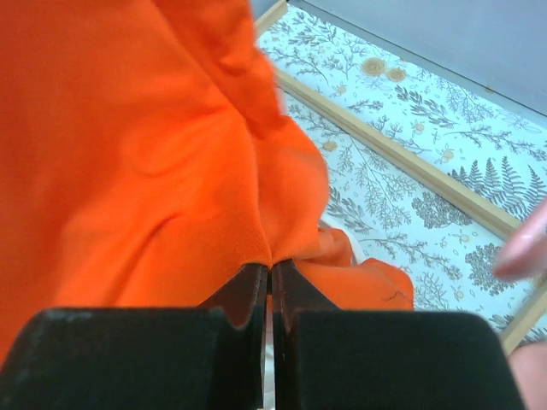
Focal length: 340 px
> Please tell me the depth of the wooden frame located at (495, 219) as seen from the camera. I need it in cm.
39.7 cm
